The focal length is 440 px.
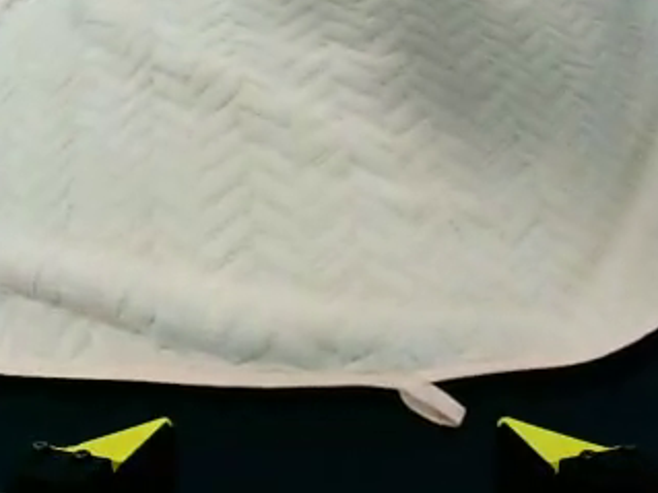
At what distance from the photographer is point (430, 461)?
19.7 cm

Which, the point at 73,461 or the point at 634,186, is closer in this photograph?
the point at 73,461

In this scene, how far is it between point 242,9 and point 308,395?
226mm

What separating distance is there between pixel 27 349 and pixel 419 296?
0.210m

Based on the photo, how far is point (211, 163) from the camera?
21.9cm

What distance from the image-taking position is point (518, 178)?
0.757 feet

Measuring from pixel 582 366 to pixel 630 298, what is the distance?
0.055 m

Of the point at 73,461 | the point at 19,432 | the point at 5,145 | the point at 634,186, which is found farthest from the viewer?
the point at 634,186

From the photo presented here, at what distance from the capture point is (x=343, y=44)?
23.9cm

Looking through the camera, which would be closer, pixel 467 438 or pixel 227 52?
pixel 467 438

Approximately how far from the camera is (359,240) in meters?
0.216

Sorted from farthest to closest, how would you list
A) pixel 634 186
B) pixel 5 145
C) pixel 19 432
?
1. pixel 634 186
2. pixel 5 145
3. pixel 19 432

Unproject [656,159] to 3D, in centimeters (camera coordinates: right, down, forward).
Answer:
(23.2, -6.4, 24.2)

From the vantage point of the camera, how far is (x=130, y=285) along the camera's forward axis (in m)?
0.200

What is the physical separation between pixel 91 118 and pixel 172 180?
0.228 feet

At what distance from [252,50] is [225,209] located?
0.098 metres

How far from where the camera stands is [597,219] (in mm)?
229

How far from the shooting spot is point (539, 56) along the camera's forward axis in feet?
0.817

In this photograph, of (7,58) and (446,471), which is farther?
(7,58)

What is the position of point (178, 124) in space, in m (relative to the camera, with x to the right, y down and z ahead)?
(-0.082, -0.067, 0.222)

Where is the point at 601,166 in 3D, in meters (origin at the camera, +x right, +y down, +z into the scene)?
(0.173, -0.053, 0.237)

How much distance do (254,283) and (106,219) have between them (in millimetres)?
88

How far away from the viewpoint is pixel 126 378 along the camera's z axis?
189 millimetres
